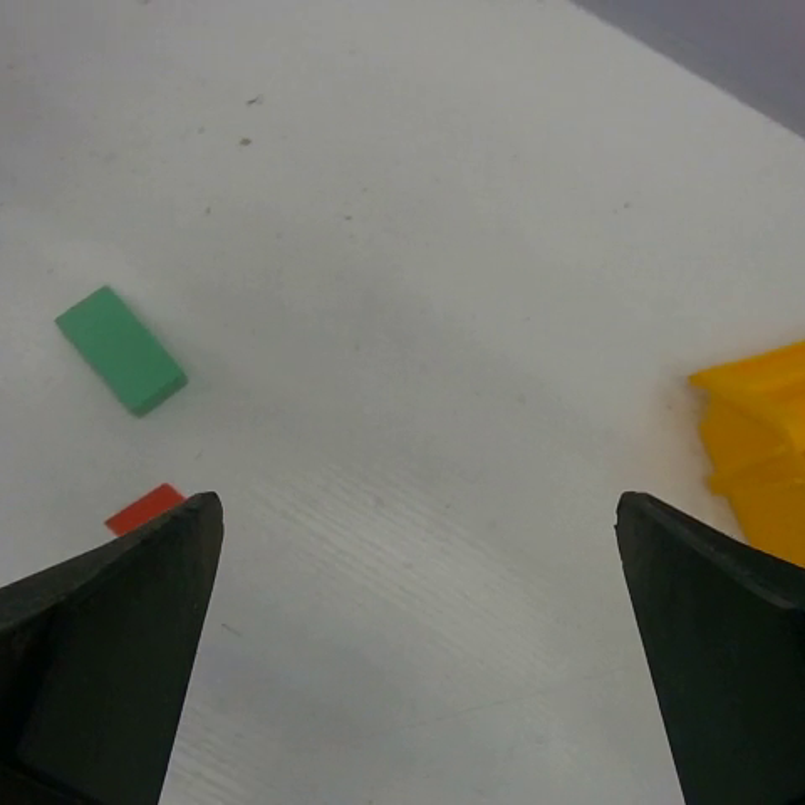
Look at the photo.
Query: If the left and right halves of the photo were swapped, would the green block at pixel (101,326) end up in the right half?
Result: yes
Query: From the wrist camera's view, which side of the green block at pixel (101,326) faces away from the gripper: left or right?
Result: left
